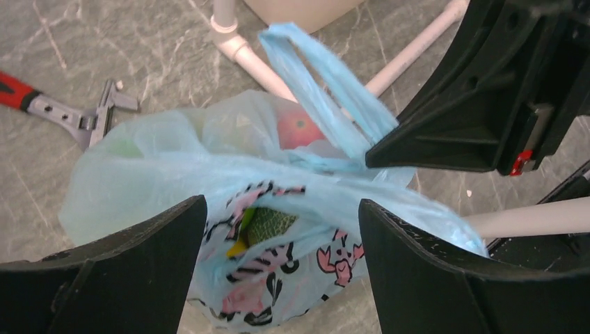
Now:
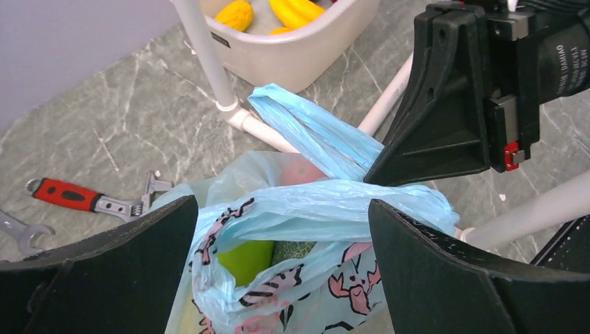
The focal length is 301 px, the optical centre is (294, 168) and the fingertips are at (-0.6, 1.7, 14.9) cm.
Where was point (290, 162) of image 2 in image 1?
[288, 112]
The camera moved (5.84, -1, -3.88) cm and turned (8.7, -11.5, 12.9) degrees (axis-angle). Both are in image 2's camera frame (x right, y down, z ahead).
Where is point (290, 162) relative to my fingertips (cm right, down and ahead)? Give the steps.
Match in image 1: (288, 112)
Lens distortion: small
With the camera's turn undone = (288, 112) rotated by (-8.7, 11.5, -12.9) degrees = (341, 154)
Parallax in x = 341 - 290 = 51 px
Pixels from centre = 341 - 294 = 47 px
Depth = (focal length × move right - pixels from centre × move ahead) / parallax = (301 × 5.84 - 47 × (-3.88)) / 51 = (1757.84 - (-182.36)) / 51 = 1940.2 / 51 = 38.0 cm
Right of the camera = (x - centre x) × depth / focal length = (290 - 294) × 38.0 / 301 = -0.5 cm
Down from the camera = (y - centre y) × depth / focal length = (162 - 168) × 38.0 / 301 = -0.8 cm
From the fingertips = (right, down, depth) - fingertips = (-0.5, -0.8, 38.0) - (-0.6, 1.7, 14.9) = (0.1, -2.5, 23.1) cm
If I closed now, would that point be between the fingertips? no
